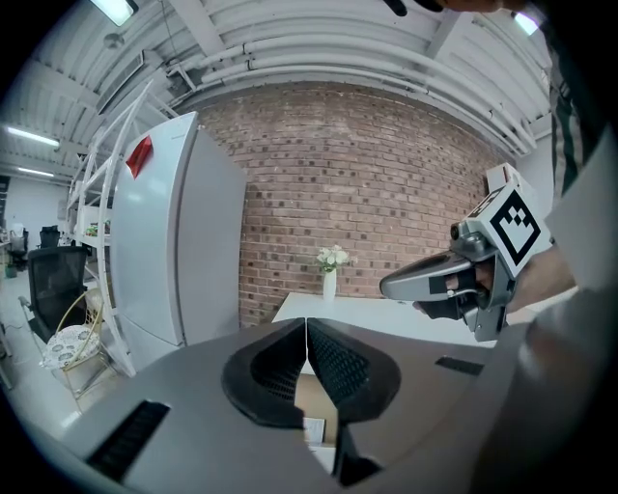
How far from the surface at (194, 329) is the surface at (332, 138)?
Roughly 1.348 meters.
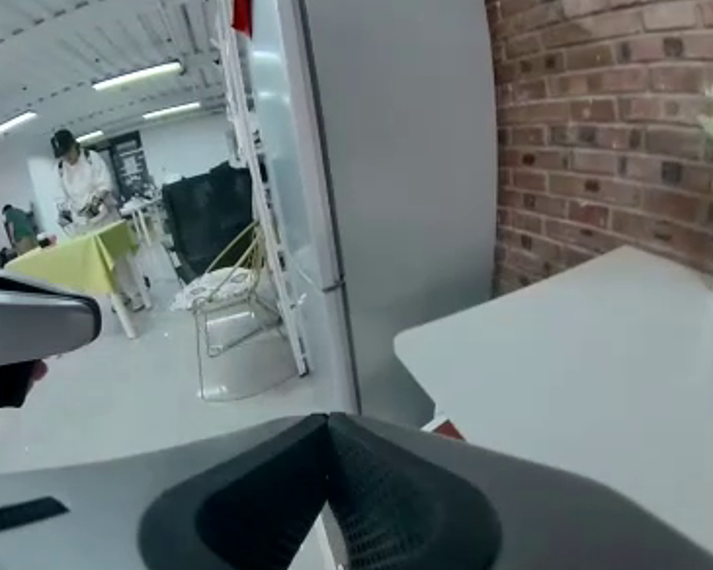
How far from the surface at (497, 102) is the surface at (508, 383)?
Roughly 0.789 meters.
